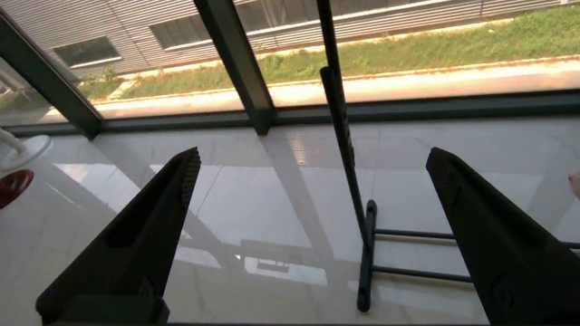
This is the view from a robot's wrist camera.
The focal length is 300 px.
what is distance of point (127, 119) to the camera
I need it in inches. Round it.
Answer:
60 inches
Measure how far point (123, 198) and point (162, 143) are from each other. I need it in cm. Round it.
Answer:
29 centimeters
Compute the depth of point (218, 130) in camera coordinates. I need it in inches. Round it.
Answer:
49 inches
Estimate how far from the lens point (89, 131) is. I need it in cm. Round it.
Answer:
153 centimeters
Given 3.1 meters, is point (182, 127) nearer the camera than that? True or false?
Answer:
true
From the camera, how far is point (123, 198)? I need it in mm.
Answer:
1158 millimeters
